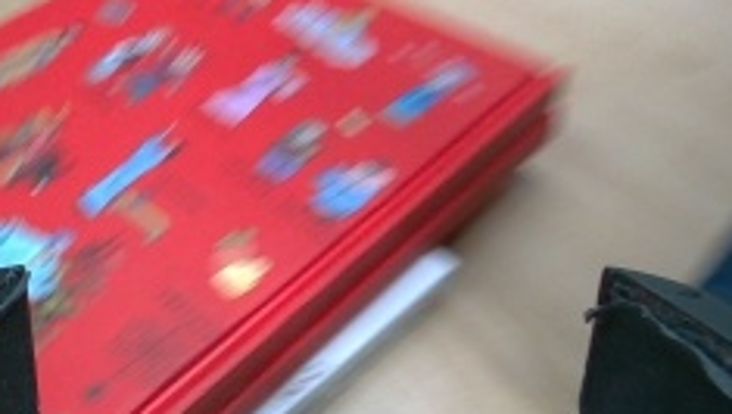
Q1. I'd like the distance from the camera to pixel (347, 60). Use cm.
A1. Roughly 23.0 cm.

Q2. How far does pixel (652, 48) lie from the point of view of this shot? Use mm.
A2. About 309 mm.

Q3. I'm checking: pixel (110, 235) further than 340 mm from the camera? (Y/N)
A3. N

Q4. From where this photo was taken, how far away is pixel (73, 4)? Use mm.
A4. Close to 248 mm.

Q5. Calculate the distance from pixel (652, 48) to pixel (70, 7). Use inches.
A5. 9.3 in or so.

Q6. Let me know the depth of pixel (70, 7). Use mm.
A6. Approximately 246 mm.

